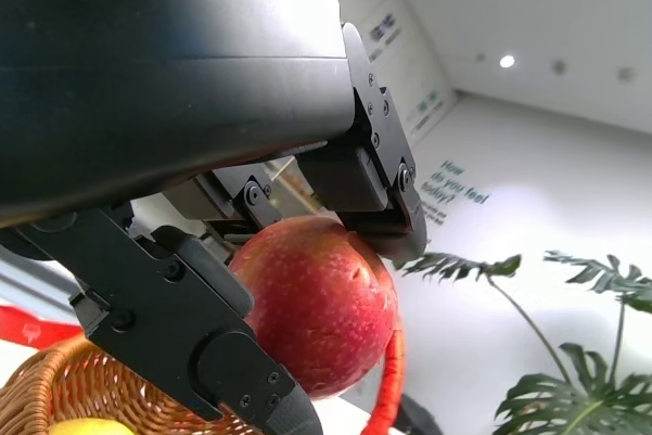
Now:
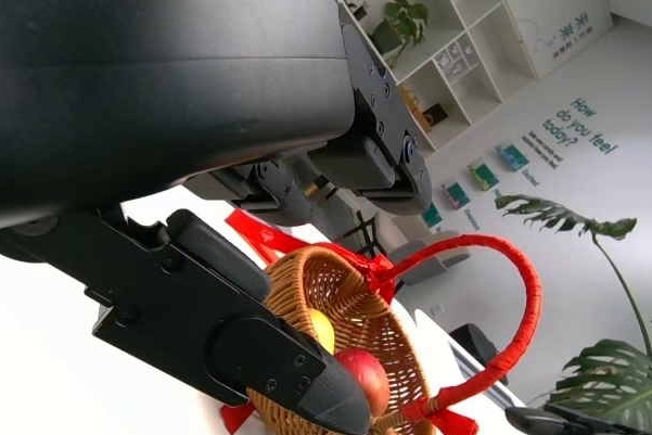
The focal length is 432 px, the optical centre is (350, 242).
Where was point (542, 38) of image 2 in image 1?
[403, 114]
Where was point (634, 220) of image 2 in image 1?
[519, 256]
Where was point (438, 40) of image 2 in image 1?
hidden
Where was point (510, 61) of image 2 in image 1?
hidden
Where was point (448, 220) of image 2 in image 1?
hidden
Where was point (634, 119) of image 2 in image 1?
[495, 171]
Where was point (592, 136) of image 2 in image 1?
[466, 190]
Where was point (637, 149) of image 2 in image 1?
[504, 195]
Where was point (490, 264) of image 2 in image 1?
[404, 326]
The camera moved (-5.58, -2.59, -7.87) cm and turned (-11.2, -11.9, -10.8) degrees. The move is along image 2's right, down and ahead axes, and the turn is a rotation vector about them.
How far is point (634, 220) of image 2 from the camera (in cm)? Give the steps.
Match in image 1: (519, 256)
Lens distortion: small
Without the rotation = (519, 256) rotated by (11.2, 11.9, 10.8) degrees = (636, 213)
Parallax in y = 213 - 220 = -7 px, too small to triangulate
Depth by eye ≈ 182.7 cm
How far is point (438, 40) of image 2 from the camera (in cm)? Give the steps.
Match in image 1: hidden, so can't triangulate
Depth by eye ≈ 380.6 cm
